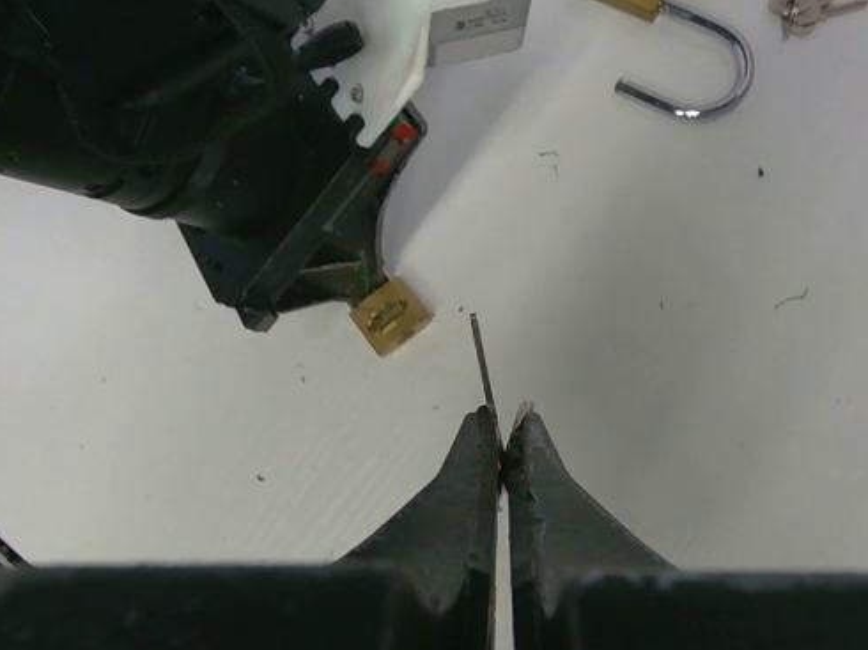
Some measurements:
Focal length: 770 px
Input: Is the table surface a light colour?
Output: Yes, it's whitish.
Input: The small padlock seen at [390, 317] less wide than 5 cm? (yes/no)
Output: yes
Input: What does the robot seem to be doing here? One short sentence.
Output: It seems to be bringing a thin metal piece, maybe a key, toward a small brass lock held by another gripper.
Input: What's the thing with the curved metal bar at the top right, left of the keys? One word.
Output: Padlock
